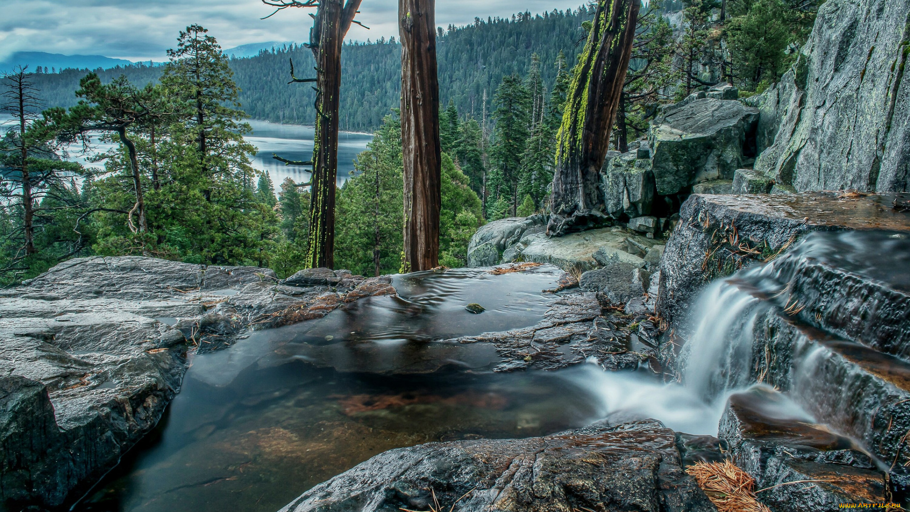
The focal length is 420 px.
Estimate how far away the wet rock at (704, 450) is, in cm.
226.8
